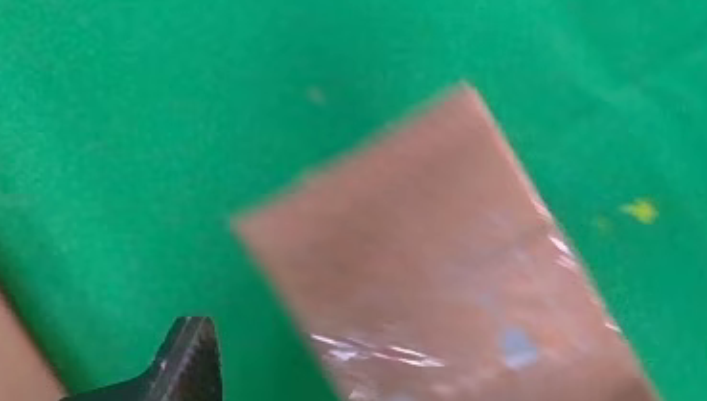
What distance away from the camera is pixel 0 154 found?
385 mm

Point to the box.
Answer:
(460, 304)

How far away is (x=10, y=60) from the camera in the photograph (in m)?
0.39

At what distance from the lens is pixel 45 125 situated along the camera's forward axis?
0.39 m

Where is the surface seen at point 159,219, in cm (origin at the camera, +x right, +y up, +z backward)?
(-8.6, -1.0, -38.7)

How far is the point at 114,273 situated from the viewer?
1.269 ft

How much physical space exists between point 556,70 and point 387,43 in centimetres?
8.0

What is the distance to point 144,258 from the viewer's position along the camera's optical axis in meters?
0.39

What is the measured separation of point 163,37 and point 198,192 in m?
0.07

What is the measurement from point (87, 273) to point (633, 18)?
28.0 cm

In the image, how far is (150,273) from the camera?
38.7 centimetres

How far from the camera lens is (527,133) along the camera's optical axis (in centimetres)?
39.4

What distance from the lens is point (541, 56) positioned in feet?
1.30

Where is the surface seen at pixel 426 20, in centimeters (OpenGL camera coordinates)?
(3.5, 8.2, -39.4)

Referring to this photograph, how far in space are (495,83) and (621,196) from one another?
8.2 centimetres
